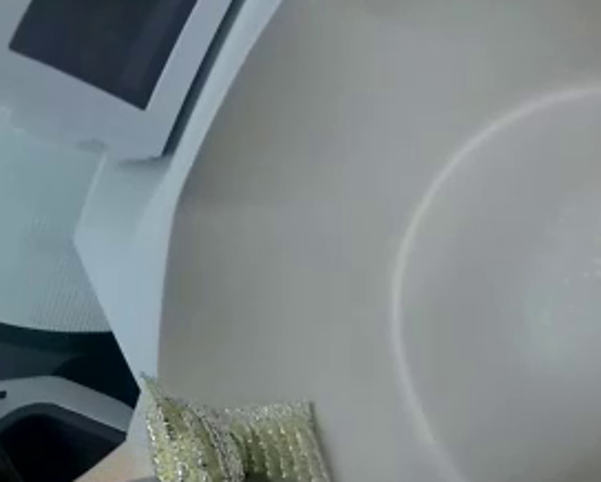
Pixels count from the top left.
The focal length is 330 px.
How far off is pixel (x=233, y=65) from whoever took this picture?
38 cm
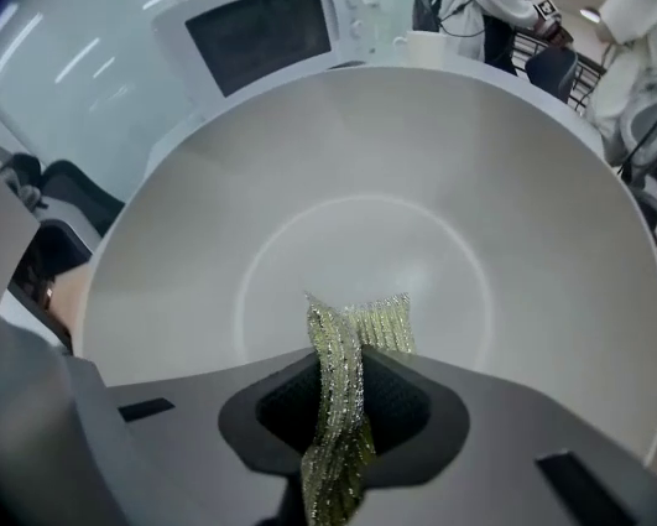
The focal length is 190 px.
How far off is pixel (x=227, y=212) from whoever took this picture?
14 cm
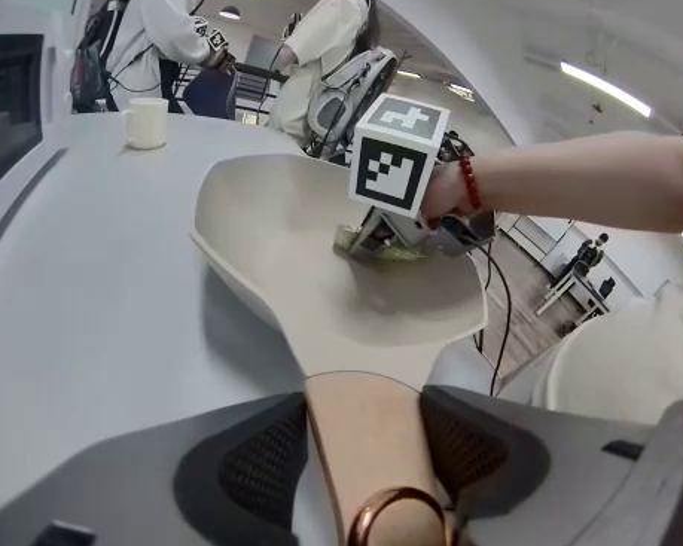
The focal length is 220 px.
How far off is the pan at (x=301, y=234) from whoever took this picture?
32 cm
